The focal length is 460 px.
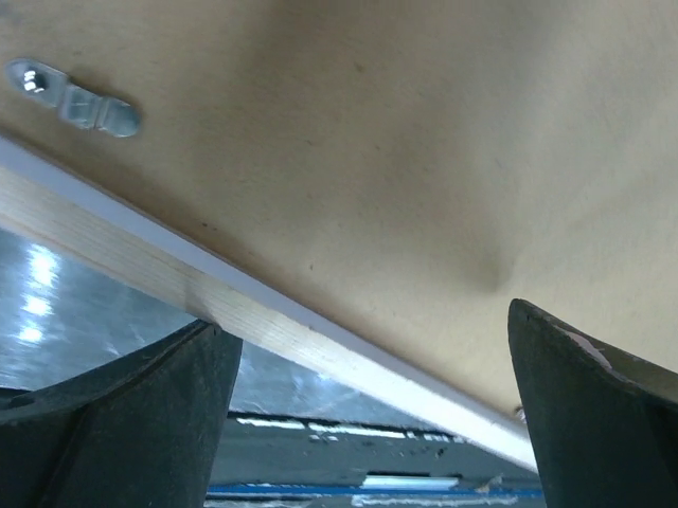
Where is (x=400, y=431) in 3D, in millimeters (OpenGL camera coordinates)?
(31, -89, -228)

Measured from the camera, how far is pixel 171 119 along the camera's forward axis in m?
0.106

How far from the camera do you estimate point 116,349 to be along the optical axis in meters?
0.156

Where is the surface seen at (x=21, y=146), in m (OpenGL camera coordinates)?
(-0.069, 0.024, -0.106)

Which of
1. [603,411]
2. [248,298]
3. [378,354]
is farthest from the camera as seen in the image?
[378,354]

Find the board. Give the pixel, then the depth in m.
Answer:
(399, 139), 0.117 m

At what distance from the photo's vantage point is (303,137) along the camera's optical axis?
113 millimetres

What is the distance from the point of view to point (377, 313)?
0.513 feet

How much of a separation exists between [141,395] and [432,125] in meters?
0.090

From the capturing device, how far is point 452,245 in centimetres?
14.2

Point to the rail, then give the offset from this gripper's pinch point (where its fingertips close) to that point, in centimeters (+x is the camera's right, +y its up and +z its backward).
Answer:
[83, 238], offset (-7.3, 2.3, 3.3)

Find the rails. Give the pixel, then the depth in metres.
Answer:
[76, 101], 0.101 metres

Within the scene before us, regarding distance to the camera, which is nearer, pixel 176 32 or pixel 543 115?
pixel 176 32

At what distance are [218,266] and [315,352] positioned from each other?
0.143 ft

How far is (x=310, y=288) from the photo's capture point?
0.474ft

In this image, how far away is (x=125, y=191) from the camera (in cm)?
11.6

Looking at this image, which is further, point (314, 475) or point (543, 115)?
point (314, 475)

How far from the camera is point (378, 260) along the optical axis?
0.466ft

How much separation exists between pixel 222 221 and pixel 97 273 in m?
0.041

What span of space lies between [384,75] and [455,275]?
0.072 m
